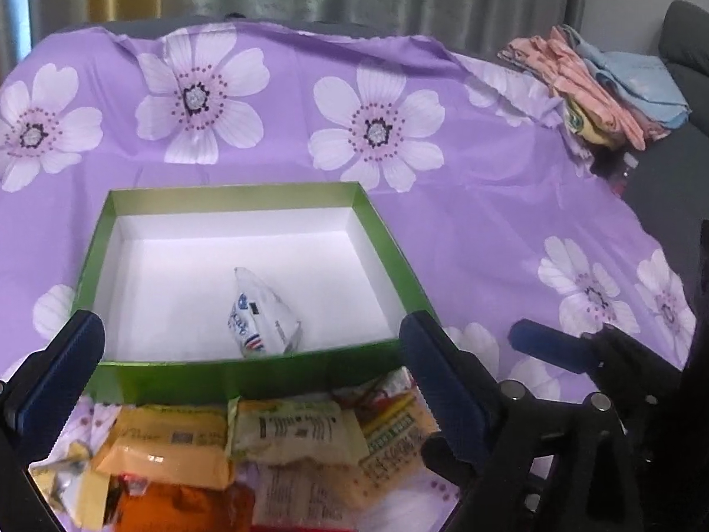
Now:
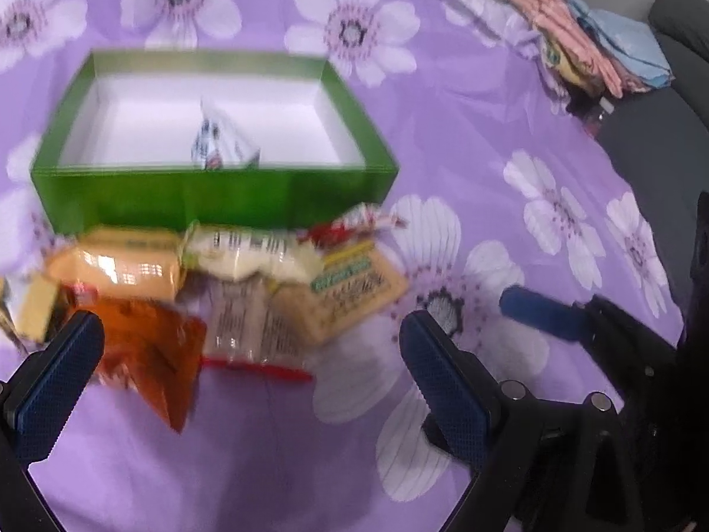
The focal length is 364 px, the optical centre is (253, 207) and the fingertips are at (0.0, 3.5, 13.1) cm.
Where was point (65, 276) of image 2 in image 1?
[115, 469]
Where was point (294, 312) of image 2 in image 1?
[339, 484]
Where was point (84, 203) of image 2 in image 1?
[123, 379]
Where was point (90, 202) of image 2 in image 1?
[129, 379]
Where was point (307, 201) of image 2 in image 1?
[347, 367]
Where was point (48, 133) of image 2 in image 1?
[77, 293]
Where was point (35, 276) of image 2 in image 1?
[84, 467]
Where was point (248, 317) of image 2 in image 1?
[295, 488]
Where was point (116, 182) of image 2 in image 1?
[157, 369]
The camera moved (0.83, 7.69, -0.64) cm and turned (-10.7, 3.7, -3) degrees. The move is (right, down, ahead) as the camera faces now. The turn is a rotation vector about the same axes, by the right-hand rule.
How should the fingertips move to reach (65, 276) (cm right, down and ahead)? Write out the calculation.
Match in image 1: (115, 469)
Lens distortion: too large to triangulate
Depth ~ 18.7 cm
Right of the camera ~ -10.8 cm
Down from the camera ~ 4.0 cm
From the fingertips = (right, down, depth) - fingertips = (-10.8, 4.0, 18.7) - (0.0, 3.5, 13.1) = (-10.8, 0.5, 5.6) cm
Would the fingertips close on that exact spot? no
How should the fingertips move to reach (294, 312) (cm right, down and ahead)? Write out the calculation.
Match in image 1: (339, 484)
Lens distortion: too large to triangulate
Depth ~ 21.1 cm
Right of the camera ~ 2.5 cm
Down from the camera ~ 6.3 cm
From the fingertips = (right, down, depth) - fingertips = (2.5, 6.3, 21.1) - (0.0, 3.5, 13.1) = (2.5, 2.8, 8.0) cm
Would the fingertips close on that exact spot? no
